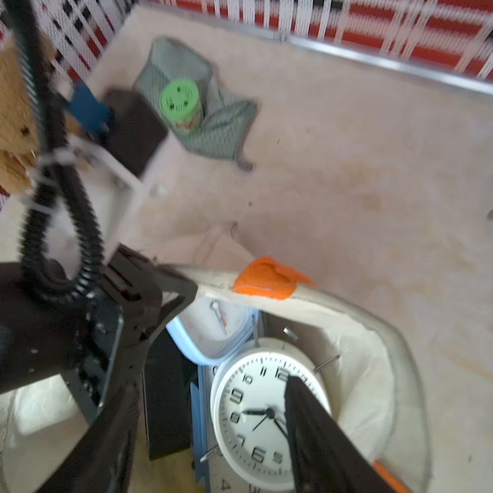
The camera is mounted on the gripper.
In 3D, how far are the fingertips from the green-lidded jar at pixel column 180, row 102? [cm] 44.6 centimeters
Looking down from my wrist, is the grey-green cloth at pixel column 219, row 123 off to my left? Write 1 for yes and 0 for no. 0
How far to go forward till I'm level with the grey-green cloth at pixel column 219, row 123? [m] 0.443 meters
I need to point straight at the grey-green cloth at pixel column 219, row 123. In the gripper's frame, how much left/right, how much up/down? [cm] right 1.8 centimeters, up 4.7 centimeters
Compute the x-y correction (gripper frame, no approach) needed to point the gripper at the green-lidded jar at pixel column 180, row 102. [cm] left 4.6 centimeters, up 7.8 centimeters
